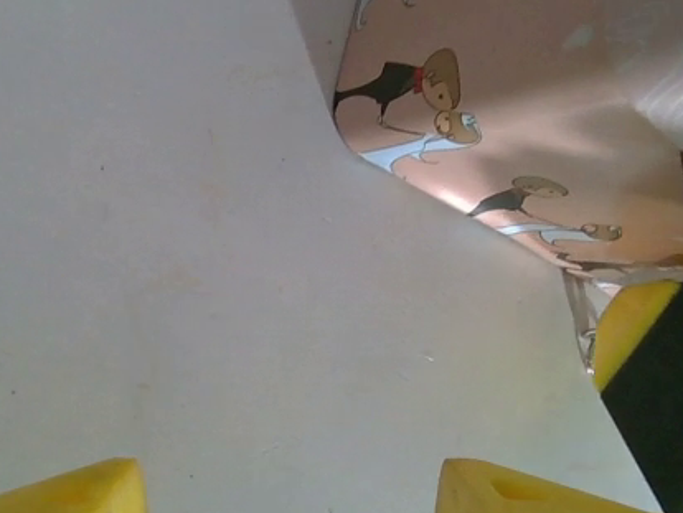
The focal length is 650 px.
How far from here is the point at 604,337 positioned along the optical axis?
183 millimetres

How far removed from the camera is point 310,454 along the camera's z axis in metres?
0.155

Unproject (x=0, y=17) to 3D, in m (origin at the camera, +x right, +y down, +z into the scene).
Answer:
(-0.061, -0.043, 0.111)

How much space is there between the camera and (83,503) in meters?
0.073

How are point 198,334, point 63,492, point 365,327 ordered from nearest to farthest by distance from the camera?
1. point 63,492
2. point 198,334
3. point 365,327

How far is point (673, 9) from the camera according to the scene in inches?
3.97

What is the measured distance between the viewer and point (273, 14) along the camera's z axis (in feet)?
0.492

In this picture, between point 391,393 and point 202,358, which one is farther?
point 391,393

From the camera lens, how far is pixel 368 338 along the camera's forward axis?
16.8 cm

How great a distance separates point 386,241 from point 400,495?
2.65 inches

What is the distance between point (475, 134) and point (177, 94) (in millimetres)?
63

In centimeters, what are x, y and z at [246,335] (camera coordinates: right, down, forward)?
(-2.1, 1.8, 14.4)

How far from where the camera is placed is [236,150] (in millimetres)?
143

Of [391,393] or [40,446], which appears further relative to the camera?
[391,393]

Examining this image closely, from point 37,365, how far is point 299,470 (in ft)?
0.220

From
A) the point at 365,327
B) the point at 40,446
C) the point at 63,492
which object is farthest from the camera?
the point at 365,327

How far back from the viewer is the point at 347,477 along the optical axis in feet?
0.532

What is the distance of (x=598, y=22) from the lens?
4.35 inches

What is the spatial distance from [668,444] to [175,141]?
13.1cm

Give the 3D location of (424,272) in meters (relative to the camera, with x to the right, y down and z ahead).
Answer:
(0.022, 0.005, 0.182)

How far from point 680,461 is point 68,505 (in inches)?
5.34

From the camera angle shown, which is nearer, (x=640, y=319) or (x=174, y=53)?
(x=174, y=53)

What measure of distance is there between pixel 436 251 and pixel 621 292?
0.170 ft
